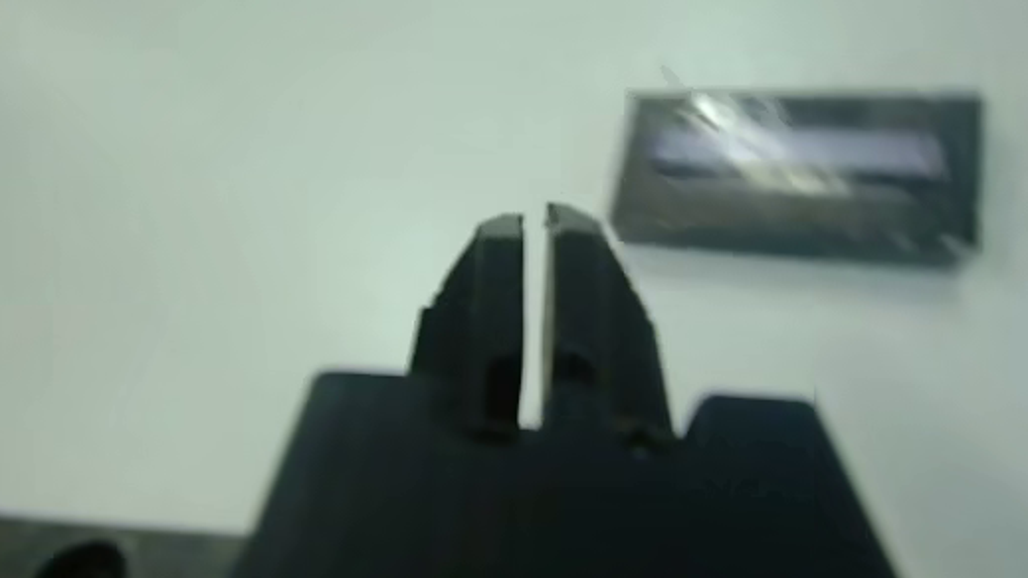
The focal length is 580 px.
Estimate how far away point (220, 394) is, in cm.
28.3
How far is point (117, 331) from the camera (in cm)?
32.2
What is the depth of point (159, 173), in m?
0.347
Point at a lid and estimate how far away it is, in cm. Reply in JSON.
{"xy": [799, 175], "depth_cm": 19.3}
